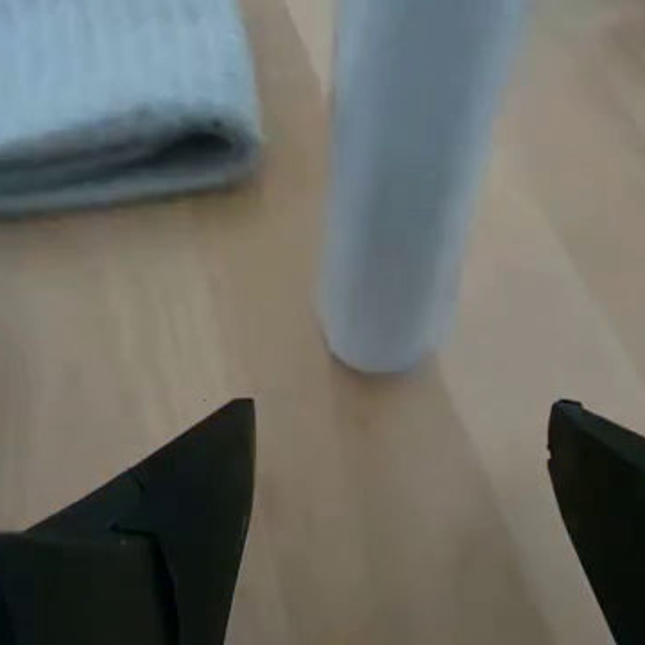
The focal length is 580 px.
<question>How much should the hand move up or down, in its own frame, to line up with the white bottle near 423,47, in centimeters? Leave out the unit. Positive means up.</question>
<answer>6.4</answer>
